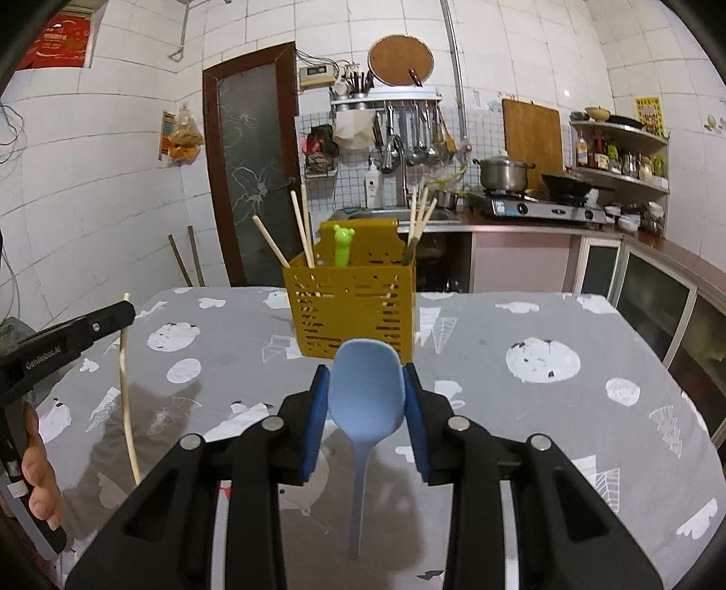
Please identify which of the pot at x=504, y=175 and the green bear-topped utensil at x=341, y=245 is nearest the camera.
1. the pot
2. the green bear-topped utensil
2. the green bear-topped utensil
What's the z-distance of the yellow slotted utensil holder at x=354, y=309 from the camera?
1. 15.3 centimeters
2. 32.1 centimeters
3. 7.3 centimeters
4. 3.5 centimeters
2. 32.1 centimeters
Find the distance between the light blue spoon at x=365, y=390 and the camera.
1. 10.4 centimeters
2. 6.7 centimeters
1. 10.4 centimeters
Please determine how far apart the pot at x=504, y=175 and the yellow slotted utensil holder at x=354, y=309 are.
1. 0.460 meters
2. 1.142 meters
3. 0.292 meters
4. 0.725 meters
2. 1.142 meters
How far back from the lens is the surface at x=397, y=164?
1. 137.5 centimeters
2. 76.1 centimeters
1. 137.5 centimeters
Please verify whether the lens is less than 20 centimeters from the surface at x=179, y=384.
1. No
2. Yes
1. No
